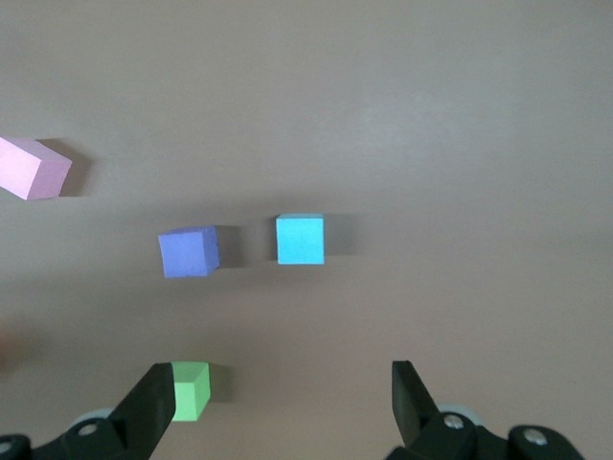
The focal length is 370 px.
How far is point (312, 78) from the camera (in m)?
0.496
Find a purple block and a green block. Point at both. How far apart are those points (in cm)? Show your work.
Purple block: pixel (189, 251), depth ≈ 47.9 cm
Green block: pixel (191, 389), depth ≈ 51.2 cm
Offset across the image ≈ 19.4 cm
Depth offset = 51.2 − 47.9 = 3.3 cm
Total distance = √(offset across the image² + depth offset²) = √(19.4² + 3.3²) = 19.7 cm
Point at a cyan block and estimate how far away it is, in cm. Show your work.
Position in the image: (300, 239)
Edge pixels: (276, 240), (324, 240)
Apparent size = 324 − 276 = 48 px
True size ≈ 6.1 cm
Depth = focal length × true size ÷ apparent size = 370 × 6.1 ÷ 48 = 47.0 cm
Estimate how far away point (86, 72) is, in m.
0.513
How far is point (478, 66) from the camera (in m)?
0.480
